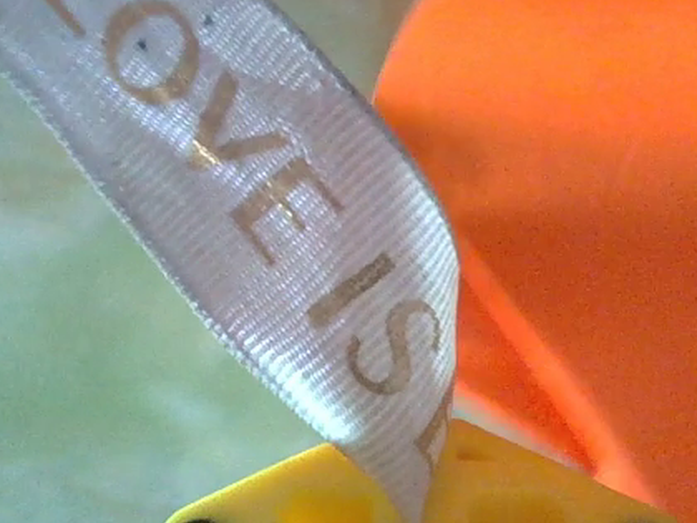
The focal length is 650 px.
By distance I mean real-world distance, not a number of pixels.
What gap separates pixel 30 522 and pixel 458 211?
133mm

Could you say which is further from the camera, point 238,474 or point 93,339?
point 238,474

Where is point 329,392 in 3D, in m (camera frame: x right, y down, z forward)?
(-0.002, 0.011, 0.059)

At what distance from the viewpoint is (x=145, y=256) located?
105mm

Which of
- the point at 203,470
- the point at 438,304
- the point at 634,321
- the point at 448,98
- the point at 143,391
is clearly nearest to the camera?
the point at 438,304

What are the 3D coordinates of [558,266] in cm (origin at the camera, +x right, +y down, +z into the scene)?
(3.3, 0.1, 9.9)

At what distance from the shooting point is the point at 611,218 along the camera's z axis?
94 millimetres

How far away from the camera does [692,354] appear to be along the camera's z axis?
0.113 metres

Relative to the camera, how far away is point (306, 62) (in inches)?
2.18

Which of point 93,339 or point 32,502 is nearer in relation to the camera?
point 93,339

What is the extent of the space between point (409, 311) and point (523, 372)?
2.35 inches

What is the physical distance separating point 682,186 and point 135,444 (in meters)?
0.117

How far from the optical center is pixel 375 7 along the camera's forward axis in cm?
7.7

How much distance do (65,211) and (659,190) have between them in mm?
86

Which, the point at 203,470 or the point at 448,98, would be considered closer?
the point at 448,98

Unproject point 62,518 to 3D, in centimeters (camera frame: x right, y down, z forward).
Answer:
(-6.6, 6.0, 16.4)

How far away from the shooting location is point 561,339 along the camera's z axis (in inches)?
4.25

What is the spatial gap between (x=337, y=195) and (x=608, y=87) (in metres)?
0.045

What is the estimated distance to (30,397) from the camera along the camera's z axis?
5.08 inches

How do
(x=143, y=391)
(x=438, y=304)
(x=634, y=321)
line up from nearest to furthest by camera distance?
1. (x=438, y=304)
2. (x=634, y=321)
3. (x=143, y=391)

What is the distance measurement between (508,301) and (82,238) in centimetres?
6.6

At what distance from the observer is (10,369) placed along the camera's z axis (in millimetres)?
122

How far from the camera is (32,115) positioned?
8.6 cm
